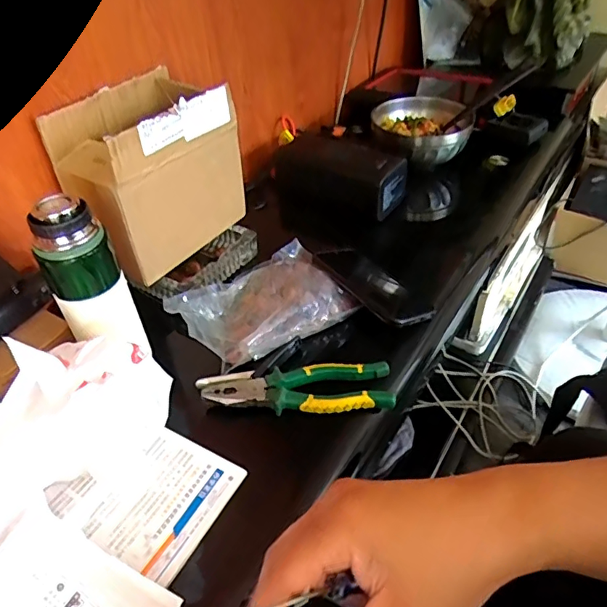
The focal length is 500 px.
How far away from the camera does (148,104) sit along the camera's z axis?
2.072ft

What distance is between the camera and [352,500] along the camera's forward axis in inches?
9.96

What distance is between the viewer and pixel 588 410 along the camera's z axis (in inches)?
26.00

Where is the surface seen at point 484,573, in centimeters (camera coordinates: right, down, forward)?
(8.8, 13.1, 24.1)

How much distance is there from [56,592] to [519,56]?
118.1cm

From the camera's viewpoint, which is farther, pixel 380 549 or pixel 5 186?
pixel 5 186

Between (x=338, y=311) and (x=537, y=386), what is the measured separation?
557mm

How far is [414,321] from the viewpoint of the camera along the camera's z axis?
0.569 metres

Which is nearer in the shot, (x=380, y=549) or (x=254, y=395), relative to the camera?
(x=380, y=549)

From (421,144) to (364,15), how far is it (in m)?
0.387

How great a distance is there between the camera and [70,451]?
44.3 cm

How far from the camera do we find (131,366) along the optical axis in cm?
48.1

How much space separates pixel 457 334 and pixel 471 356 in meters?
0.049

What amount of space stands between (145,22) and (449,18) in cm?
92.4

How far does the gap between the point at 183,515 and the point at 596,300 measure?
103.3 centimetres

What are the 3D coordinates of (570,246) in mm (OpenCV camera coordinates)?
(601, -128, 1123)

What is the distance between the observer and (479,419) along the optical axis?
861 millimetres

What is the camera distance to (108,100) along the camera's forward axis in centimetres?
58.3

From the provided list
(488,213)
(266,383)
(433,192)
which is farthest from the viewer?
(488,213)

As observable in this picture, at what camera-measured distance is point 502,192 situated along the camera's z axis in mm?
1048

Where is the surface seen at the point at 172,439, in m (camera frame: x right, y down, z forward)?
(-0.128, 0.133, 0.488)

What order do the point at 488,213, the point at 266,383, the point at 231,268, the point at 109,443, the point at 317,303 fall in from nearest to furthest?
the point at 109,443, the point at 266,383, the point at 317,303, the point at 231,268, the point at 488,213

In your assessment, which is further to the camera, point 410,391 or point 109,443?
point 410,391
